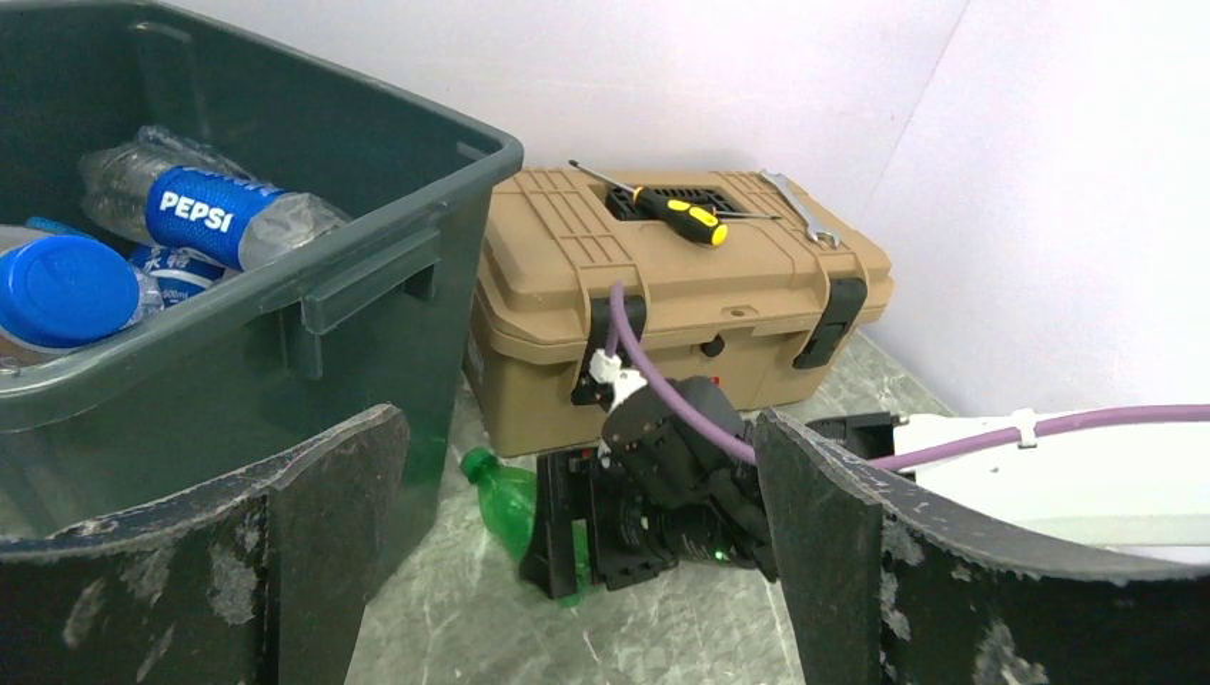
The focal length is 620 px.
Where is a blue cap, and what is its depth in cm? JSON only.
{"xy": [69, 286], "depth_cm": 16.9}
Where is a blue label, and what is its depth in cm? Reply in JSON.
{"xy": [203, 206], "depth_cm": 36.7}
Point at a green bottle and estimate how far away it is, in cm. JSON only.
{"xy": [505, 484], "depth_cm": 52.8}
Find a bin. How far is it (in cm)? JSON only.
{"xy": [321, 338], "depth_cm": 25.4}
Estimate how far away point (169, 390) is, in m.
0.200
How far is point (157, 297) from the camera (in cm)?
29.2
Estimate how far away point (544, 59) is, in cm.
59.3
